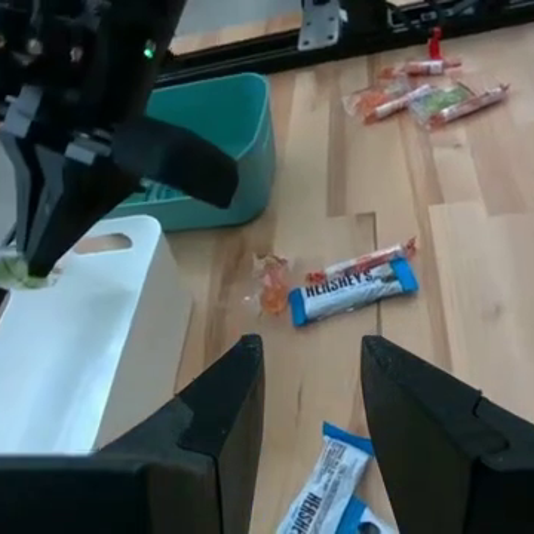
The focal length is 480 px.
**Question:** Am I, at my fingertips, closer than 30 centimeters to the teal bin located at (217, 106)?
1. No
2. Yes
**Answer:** 1. No

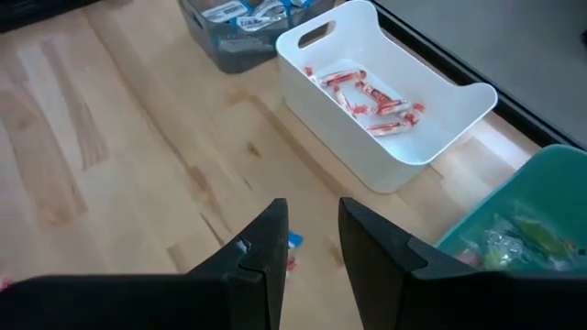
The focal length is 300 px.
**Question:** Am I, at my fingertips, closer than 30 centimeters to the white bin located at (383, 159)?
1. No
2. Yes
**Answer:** 2. Yes

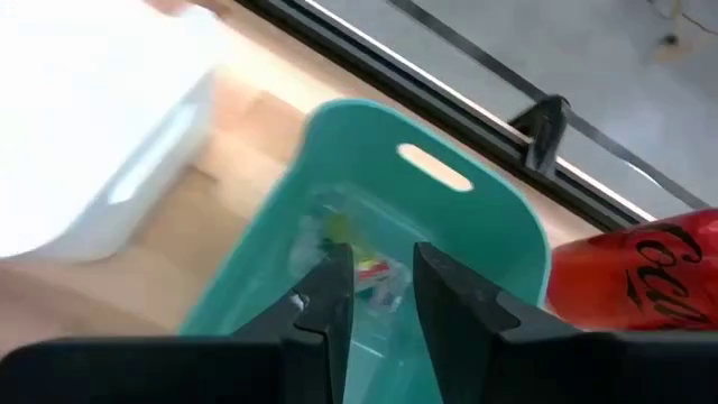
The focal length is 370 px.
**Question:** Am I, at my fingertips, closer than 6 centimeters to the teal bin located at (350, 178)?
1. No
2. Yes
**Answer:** 1. No

